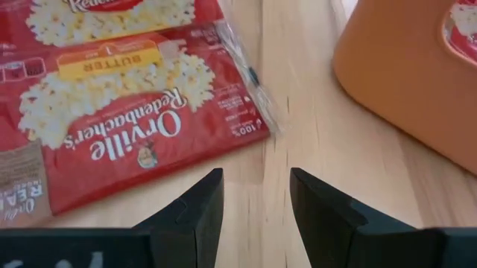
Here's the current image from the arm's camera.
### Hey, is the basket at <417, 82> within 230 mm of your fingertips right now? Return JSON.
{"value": true}

